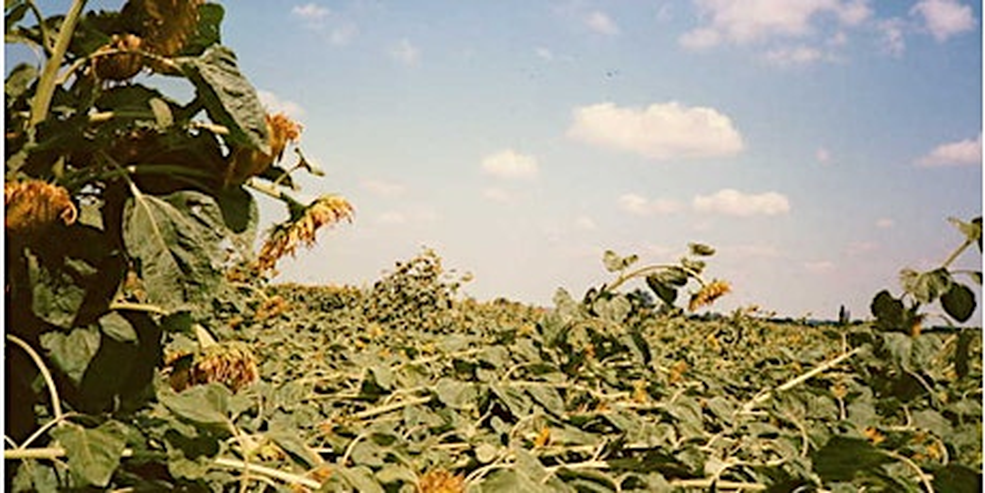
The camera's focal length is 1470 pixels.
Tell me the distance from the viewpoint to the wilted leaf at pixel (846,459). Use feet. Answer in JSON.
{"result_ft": 11.4}
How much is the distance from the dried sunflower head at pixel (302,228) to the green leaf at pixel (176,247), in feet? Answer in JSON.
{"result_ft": 1.0}
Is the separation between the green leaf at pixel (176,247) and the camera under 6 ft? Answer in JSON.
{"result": false}
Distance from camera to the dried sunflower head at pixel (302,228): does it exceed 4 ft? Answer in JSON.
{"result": true}
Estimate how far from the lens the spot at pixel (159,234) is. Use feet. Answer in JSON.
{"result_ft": 8.4}
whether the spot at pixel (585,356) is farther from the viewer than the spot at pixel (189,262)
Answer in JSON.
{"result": true}
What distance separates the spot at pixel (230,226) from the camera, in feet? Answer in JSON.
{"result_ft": 8.8}
